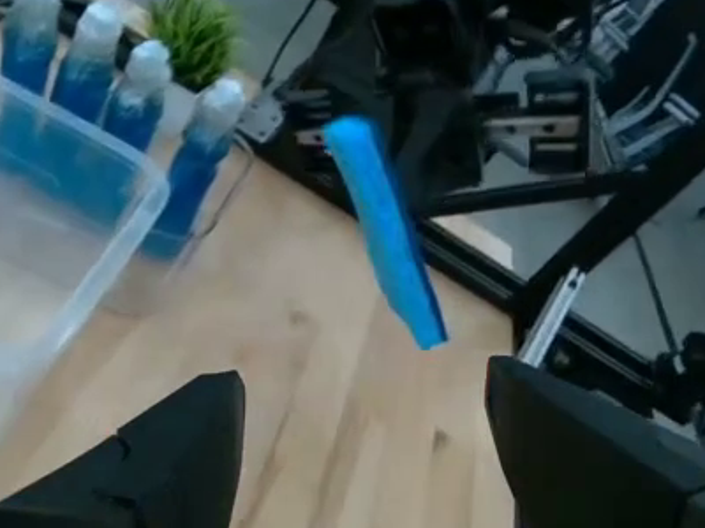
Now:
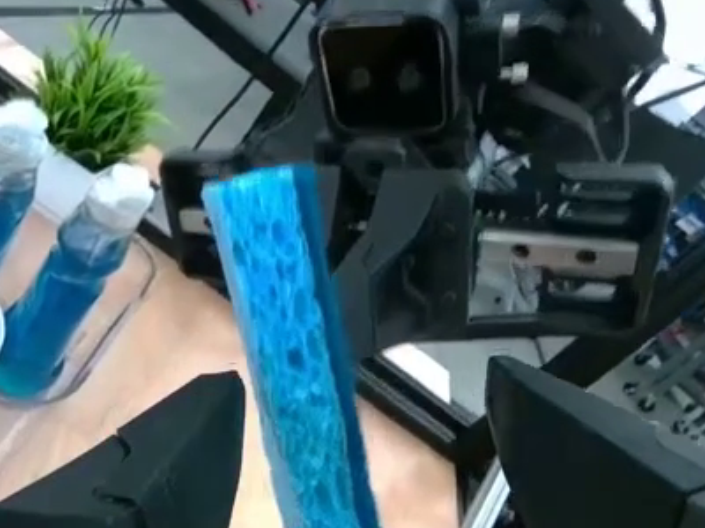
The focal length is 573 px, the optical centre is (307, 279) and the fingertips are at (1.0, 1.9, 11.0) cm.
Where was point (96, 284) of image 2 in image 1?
[212, 168]
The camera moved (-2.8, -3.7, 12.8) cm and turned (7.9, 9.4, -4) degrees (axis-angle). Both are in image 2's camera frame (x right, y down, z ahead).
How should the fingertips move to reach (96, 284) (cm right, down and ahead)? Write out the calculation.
Match in image 1: (212, 168)
Lens distortion: small
With the camera's turn undone = (212, 168) rotated by (-7.9, -9.4, 4) degrees = (120, 236)
Parallax in y = 236 − 284 = -48 px
Pixels from centre = 236 − 279 = -43 px
Depth = (focal length × move down − pixels from centre × move ahead) ÷ parallax = (573 × (-3.7) − (-43) × 12.8) ÷ (-48) = (-2120.1 − (-550.4)) ÷ (-48) = -1569.7 ÷ (-48) = 32.7 cm
Right of the camera = (x − centre x) × depth ÷ focal length = (96 − 307) × 32.7 ÷ 573 = -12.0 cm
Down from the camera = (y − centre y) × depth ÷ focal length = (284 − 279) × 32.7 ÷ 573 = 0.3 cm
From the fingertips = (right, down, depth) − fingertips = (-12.0, 0.3, 32.7) − (1.0, 1.9, 11.0) = (-13.0, -1.6, 21.7) cm
Is that point where the fingertips would close? no
